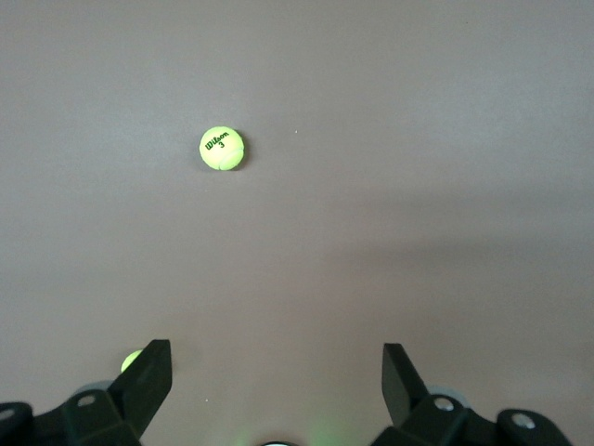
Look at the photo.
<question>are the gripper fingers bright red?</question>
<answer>no, they're black</answer>
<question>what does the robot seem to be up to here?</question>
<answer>probably picking up tennis balls</answer>
<question>camera to the surface at (34, 58) distance pls
Use a full sentence.</question>
<answer>The surface at (34, 58) has a depth from the camera of 0.583 m.</answer>
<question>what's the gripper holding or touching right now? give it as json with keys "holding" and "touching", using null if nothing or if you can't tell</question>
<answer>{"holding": null, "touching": null}</answer>
<question>Looking at this photo, is the surface at (94, 279) farther from the camera than the ball @ (222, 148)? (yes/no)</question>
<answer>Yes</answer>
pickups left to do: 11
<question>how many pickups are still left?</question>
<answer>11 pickups</answer>
<question>Need depth of the spot @ (277, 371) from the camera. Use a full sentence.</question>
<answer>The image puts the spot @ (277, 371) at a depth of 0.682 m.</answer>
